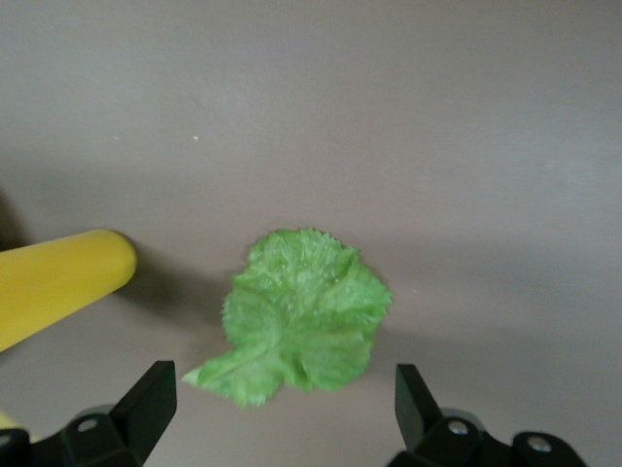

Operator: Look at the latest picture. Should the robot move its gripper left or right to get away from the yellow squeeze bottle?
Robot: Right
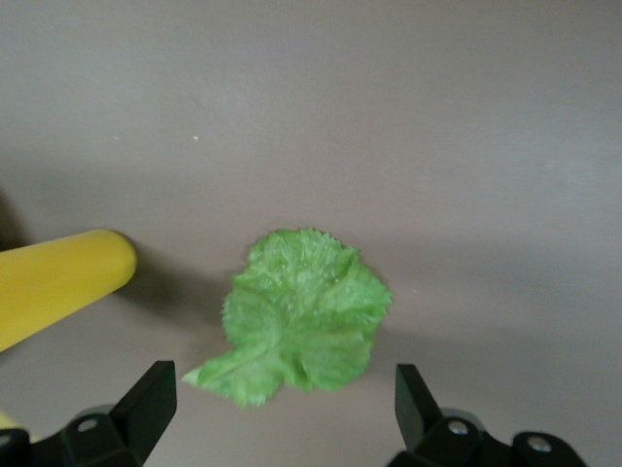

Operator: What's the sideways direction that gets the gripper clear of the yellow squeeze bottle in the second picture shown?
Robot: Right
